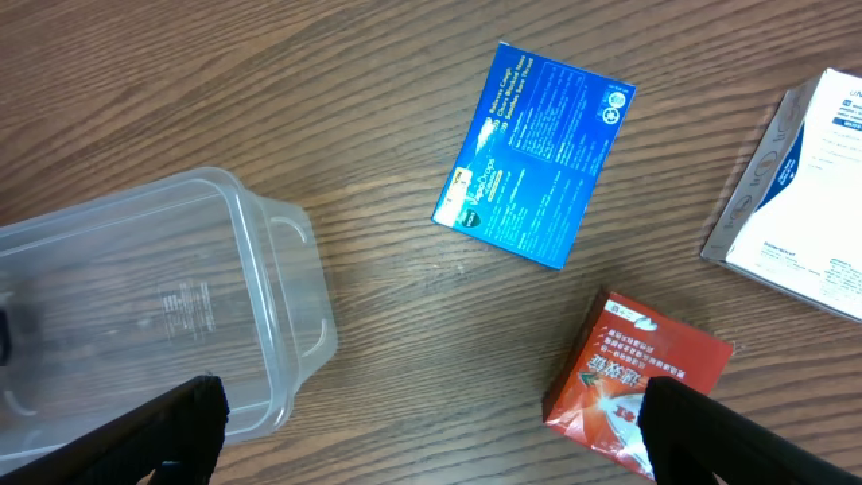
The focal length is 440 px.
Query: Should the operator aim the camera further left or right to frame the red box near (629, 371) in the middle?
Result: right
Query: Facing the same way as the lens, would the red box near (629, 371) be off to your left or right?
Result: right
